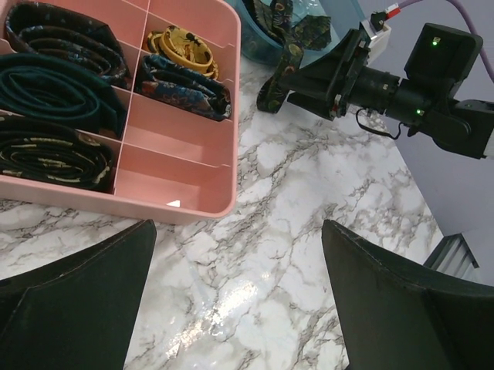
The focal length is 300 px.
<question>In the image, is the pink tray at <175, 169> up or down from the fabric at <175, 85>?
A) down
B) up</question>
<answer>A)</answer>
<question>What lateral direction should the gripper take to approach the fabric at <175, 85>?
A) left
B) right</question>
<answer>A)</answer>
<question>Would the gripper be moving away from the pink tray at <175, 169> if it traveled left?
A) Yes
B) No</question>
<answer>B)</answer>
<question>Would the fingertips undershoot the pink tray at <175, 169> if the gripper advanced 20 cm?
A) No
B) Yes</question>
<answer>A)</answer>
